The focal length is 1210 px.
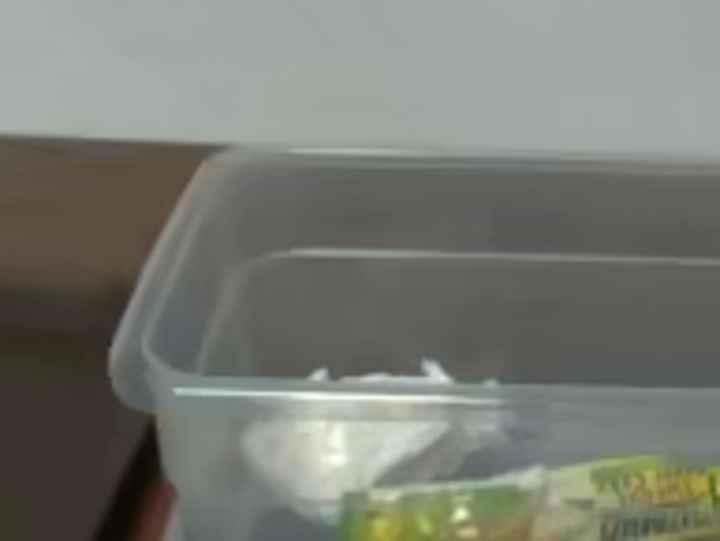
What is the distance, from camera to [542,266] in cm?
36.8

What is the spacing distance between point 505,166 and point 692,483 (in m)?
0.114

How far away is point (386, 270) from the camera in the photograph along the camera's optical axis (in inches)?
14.57

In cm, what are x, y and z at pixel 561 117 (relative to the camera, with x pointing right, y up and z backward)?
(10.1, 7.6, -59.8)

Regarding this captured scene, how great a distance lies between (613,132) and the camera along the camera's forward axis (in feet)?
1.964

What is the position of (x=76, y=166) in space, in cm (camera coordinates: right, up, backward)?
(-13.2, 4.9, -60.9)

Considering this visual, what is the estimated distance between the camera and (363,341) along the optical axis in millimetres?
378

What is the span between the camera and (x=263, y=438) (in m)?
0.276

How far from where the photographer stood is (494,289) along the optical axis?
371 millimetres

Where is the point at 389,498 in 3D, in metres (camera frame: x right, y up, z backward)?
(0.008, -0.058, -0.306)

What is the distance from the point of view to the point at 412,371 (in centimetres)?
38.3

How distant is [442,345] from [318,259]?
4.7 cm

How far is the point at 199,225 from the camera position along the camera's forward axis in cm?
32.6

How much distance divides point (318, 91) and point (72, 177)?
12.3 centimetres

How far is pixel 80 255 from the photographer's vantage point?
527mm
